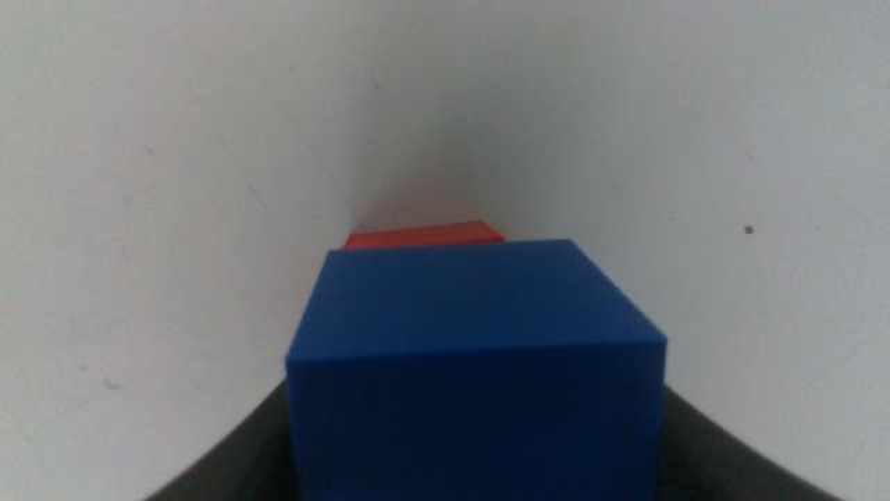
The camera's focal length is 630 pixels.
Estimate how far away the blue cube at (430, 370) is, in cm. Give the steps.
Real size ≈ 5.5 cm
Edges: (287, 370), (662, 370)
Size in pixels = 662 − 287 = 375 px
Distance from the camera = focal length × real size / size in pixels = 630 × 5.5 / 375 = 9.2 cm
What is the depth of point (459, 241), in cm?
22.1
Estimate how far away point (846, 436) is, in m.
0.255
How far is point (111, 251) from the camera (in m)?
0.222
